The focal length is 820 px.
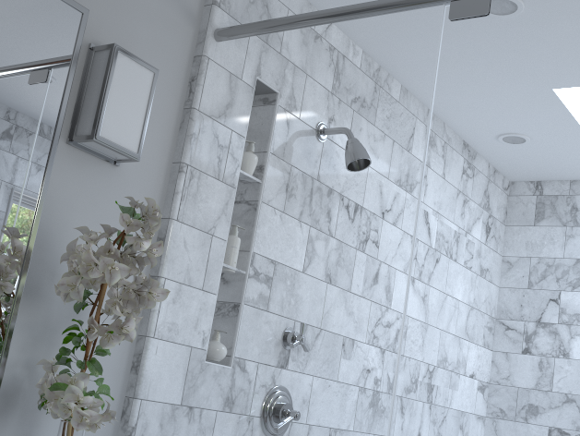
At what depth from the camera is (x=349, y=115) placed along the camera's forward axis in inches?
251

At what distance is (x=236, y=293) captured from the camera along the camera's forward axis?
5.45 metres

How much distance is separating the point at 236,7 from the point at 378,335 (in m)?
3.46

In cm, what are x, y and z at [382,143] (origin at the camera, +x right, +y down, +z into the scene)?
(71, -57, 634)

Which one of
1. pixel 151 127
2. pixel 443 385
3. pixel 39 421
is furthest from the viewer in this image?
pixel 443 385

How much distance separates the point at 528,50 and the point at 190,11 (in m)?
4.33

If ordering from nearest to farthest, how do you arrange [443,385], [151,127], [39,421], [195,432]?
1. [39,421]
2. [151,127]
3. [195,432]
4. [443,385]

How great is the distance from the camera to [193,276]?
5.49m

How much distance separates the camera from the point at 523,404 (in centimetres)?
577

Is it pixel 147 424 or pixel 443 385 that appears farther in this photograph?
pixel 443 385

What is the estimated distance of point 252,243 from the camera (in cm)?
565

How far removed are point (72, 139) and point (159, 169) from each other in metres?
0.32

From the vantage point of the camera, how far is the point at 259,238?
567cm

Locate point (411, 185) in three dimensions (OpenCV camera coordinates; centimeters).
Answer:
(93, -25, 627)

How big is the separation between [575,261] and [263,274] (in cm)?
245

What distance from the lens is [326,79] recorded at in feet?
21.2

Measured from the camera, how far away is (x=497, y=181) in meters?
6.81

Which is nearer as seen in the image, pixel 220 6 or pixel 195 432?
pixel 220 6

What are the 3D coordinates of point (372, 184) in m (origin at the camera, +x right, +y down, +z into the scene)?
(0.61, -0.25, 6.13)

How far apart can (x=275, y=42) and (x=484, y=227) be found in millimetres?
2231

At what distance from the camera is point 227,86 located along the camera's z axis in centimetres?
637

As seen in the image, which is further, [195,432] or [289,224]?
[289,224]

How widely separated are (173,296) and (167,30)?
10.9 feet
